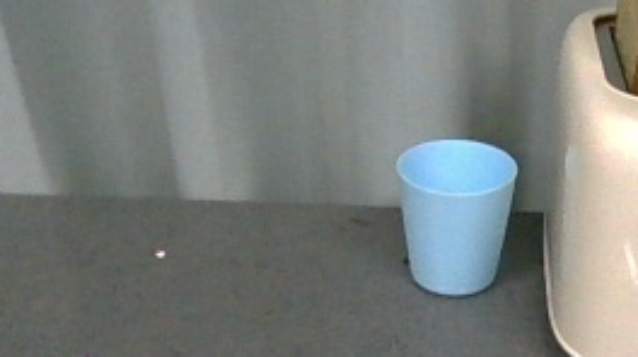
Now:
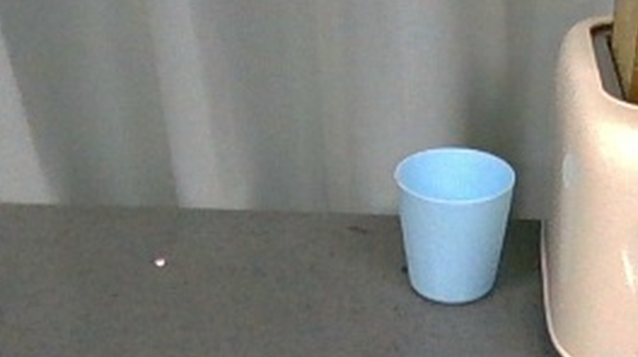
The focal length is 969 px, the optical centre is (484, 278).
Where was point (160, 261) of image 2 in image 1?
[161, 253]
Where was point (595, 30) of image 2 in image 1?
[599, 21]
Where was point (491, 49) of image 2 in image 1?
[494, 41]
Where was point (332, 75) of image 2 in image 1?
[333, 67]
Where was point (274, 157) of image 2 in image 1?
[275, 149]
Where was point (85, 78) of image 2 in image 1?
[86, 69]
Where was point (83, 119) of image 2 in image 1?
[83, 110]
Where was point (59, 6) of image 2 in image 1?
out of view
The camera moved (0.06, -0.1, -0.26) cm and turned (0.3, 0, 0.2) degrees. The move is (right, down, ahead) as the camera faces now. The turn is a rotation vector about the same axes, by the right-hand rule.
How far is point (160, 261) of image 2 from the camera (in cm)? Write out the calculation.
In image 1: (161, 253)
Lens distortion: small
Without the rotation = (161, 253) rotated by (-0.3, 0, -0.2) degrees = (161, 259)
Disparity in y = 259 - 261 = -2 px, too small to triangulate
Depth by eye ≈ 67.8 cm
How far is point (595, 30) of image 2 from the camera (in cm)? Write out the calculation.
In image 1: (599, 21)
Lens distortion: small
Without the rotation = (599, 21) rotated by (-0.3, 0, -0.2) degrees = (598, 26)
Disparity in y = 26 - 30 = -4 px, too small to triangulate
Depth by eye ≈ 63.2 cm
